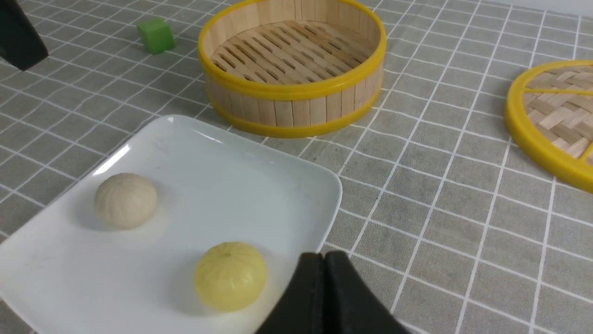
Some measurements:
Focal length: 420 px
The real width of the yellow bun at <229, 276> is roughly five centimetres.
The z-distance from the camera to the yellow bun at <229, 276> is thirty centimetres.
